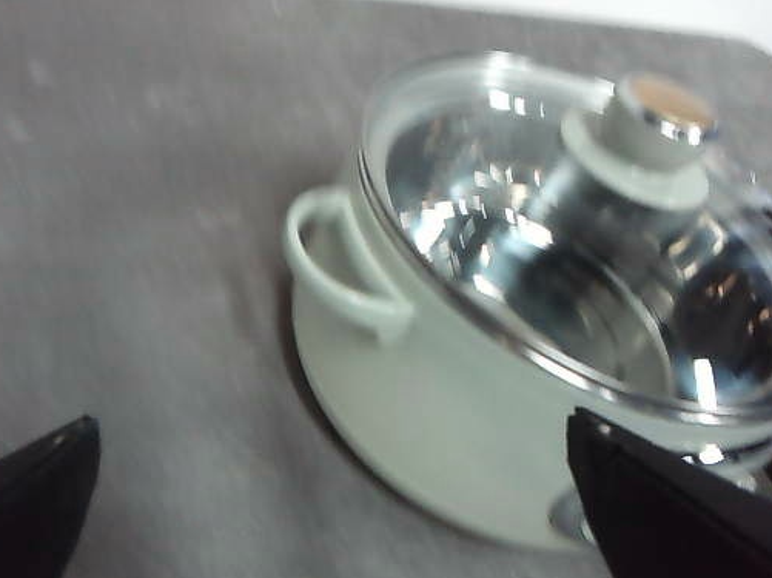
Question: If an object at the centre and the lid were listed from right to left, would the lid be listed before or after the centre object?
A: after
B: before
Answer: B

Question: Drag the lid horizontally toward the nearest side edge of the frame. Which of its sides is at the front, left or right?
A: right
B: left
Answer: A

